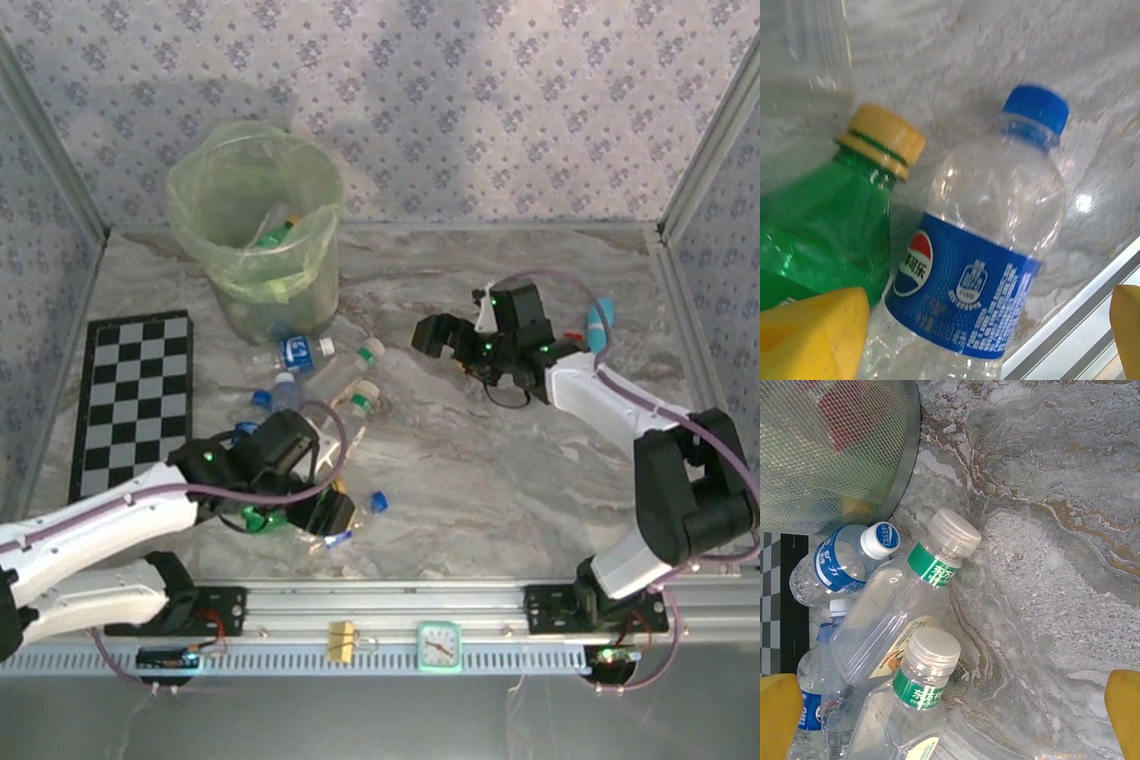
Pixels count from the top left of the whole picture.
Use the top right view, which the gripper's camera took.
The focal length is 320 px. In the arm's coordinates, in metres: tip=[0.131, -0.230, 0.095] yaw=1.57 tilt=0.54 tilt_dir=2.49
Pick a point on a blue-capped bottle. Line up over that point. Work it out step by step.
Blue-capped bottle: pixel (988, 232)
Where the gripper would land: (964, 278)
Offset right in the picture ≈ 0.010 m
Offset up in the picture ≈ 0.015 m
Picture right, in the arm's axes = (cos(yaw), sin(yaw)) = (cos(1.57), sin(1.57)) = (0.001, 1.000)
Picture up, in the arm's axes = (-sin(yaw), cos(yaw)) = (-1.000, 0.001)
Move = offset right * picture right + offset up * picture up = 0.010 * (0.001, 1.000) + 0.015 * (-1.000, 0.001) = (-0.015, 0.010) m
New position = tip + move = (0.131, -0.230) + (-0.015, 0.010) = (0.116, -0.220) m
Distance to move = sqrt((-0.015)^2 + 0.010^2) = 0.018 m
Lined up before the move (within 0.02 m)? 0.018 < 0.02, so yes
